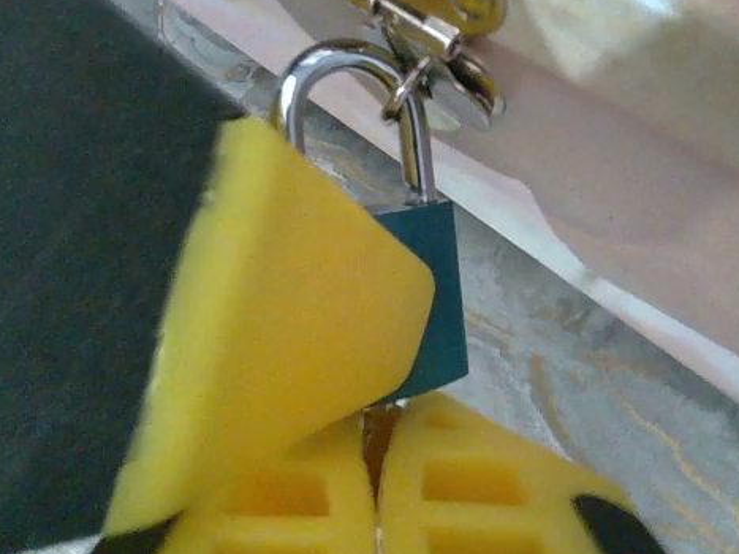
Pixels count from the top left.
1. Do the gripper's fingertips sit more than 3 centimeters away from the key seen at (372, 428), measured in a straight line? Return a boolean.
False
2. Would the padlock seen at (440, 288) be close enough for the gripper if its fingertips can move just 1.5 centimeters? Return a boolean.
False
